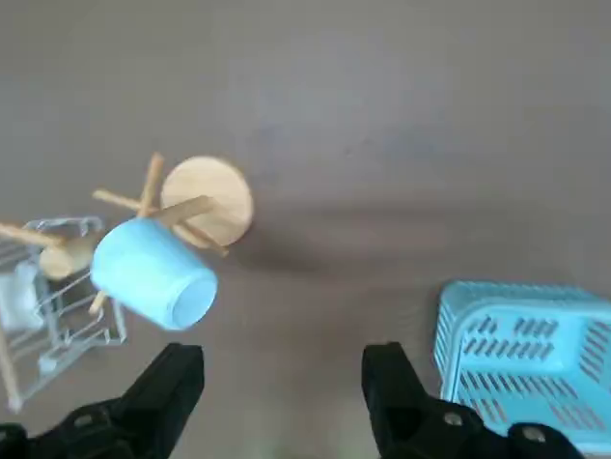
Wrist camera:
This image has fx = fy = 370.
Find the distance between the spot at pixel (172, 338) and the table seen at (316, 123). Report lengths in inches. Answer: ~17.9 inches
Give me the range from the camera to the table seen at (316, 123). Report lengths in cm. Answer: Looks like 57.7 centimeters.
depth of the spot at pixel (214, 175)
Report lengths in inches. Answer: 23.4 inches or so.
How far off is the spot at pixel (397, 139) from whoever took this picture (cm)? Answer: Looks like 57.2 centimeters.
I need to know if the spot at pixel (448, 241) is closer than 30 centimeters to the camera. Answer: No.
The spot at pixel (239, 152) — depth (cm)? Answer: Looks like 59.5 centimeters.
